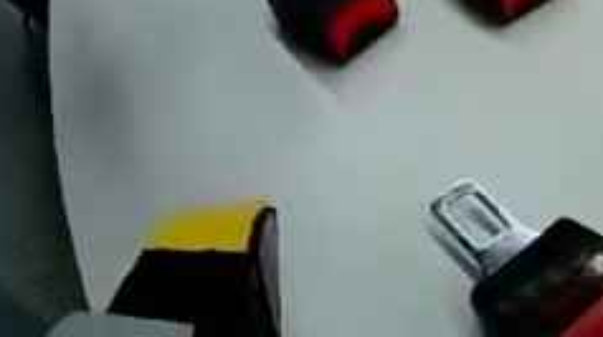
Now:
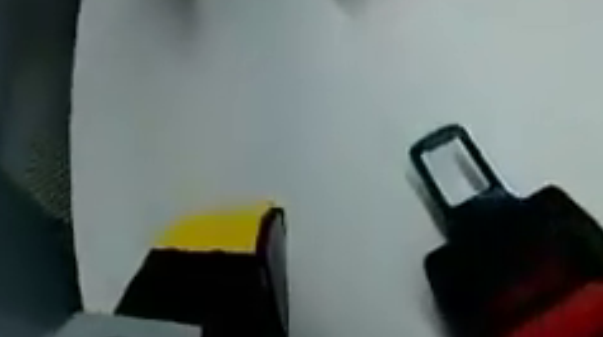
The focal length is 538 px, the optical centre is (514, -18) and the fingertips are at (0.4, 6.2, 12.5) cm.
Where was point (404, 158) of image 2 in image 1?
[425, 214]
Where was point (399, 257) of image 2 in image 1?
[437, 299]
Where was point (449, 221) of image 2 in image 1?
[480, 262]
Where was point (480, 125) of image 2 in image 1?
[481, 179]
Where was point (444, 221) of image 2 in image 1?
[474, 262]
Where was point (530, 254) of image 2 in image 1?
[559, 272]
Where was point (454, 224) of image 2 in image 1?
[485, 263]
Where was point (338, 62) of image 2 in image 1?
[335, 137]
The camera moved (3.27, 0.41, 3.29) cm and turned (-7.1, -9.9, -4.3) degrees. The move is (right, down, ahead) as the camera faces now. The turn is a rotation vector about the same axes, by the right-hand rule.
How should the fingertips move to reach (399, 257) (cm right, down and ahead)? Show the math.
Same point in image 1: (437, 299)
Lens distortion: noticeable, but triangulation still works here
With the camera's turn undone = (437, 299) rotated by (7.1, 9.9, 4.3) degrees = (513, 209)
Disparity in x = 513 - 399 = 114 px
Pixels from centre = 513 - 514 = -1 px
Depth = (focal length * move right - pixels from centre * move ahead) / disparity = (538 * 3.27 - (-1) * 3.29) / 114 = (1759.26 - (-3.29)) / 114 = 1762.55 / 114 = 15.5 cm
Right of the camera ≈ -3.7 cm
Down from the camera ≈ 8.9 cm
From the fingertips = (right, down, depth) - fingertips = (-3.7, 8.9, 15.5) - (0.4, 6.2, 12.5) = (-4.1, 2.7, 3.0) cm
If I closed now, would that point be between the fingertips? no
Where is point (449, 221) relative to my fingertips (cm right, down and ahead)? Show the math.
Same point in image 1: (480, 262)
Lens distortion: noticeable, but triangulation still works here
With the camera's turn undone = (480, 262) rotated by (7.1, 9.9, 4.3) degrees = (555, 182)
Disparity in x = 555 - 449 = 106 px
Pixels from centre = 555 - 514 = 41 px
Depth = (focal length * move right - pixels from centre * move ahead) / disparity = (538 * 3.27 - 41 * 3.29) / 106 = (1759.26 - 134.89) / 106 = 1624.37 / 106 = 15.3 cm
Right of the camera ≈ -2.0 cm
Down from the camera ≈ 7.4 cm
From the fingertips = (right, down, depth) - fingertips = (-2.0, 7.4, 15.3) - (0.4, 6.2, 12.5) = (-2.4, 1.2, 2.8) cm
If I closed now, would that point be between the fingertips? no
